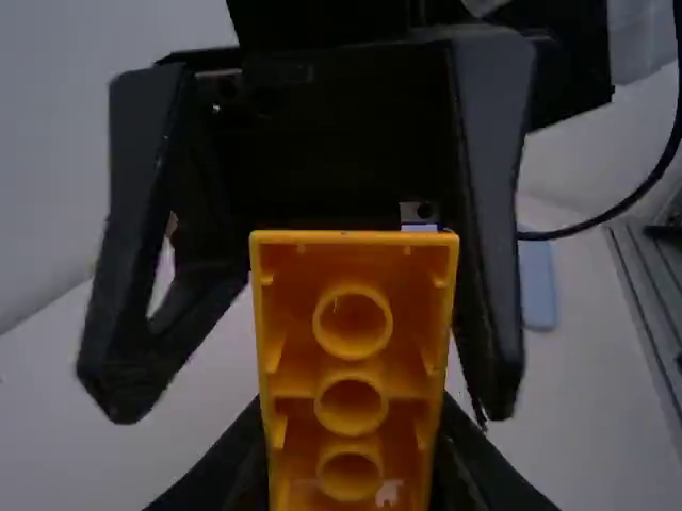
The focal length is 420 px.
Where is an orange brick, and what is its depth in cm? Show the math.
Position in the image: (352, 367)
Edges: (258, 371), (445, 371)
Apparent span = 445 − 258 = 187 px
Physical span ≈ 3.1 cm
Distance from the camera = focal length × physical span ÷ apparent span = 420 × 3.1 ÷ 187 = 7.0 cm
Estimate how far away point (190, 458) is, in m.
0.341
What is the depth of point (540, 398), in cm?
45.5
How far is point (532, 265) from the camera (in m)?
0.666
